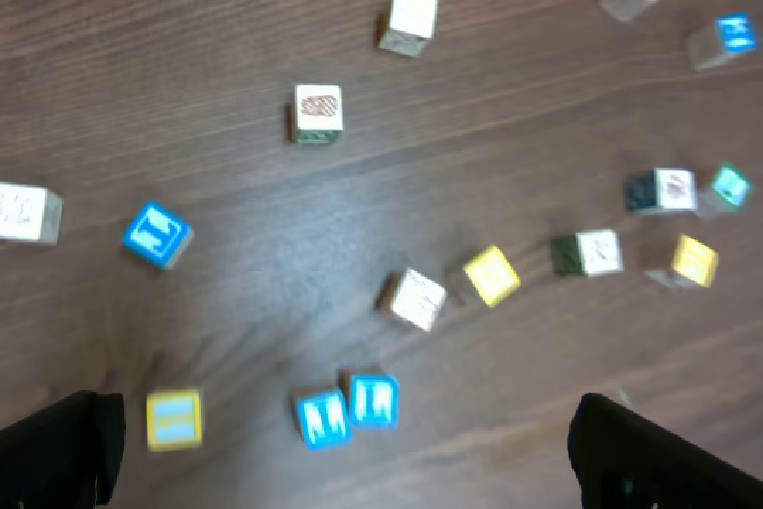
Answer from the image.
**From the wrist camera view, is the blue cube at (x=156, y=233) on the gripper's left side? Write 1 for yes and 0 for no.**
1

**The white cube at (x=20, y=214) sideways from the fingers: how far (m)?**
0.179 m left

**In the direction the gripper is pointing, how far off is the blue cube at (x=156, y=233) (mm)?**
185 mm

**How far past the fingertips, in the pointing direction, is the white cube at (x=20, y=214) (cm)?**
17.8 cm

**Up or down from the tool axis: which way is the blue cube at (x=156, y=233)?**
down

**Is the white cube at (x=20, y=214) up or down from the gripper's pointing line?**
down

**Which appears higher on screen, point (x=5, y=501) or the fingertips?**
the fingertips

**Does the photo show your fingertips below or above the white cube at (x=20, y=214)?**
below

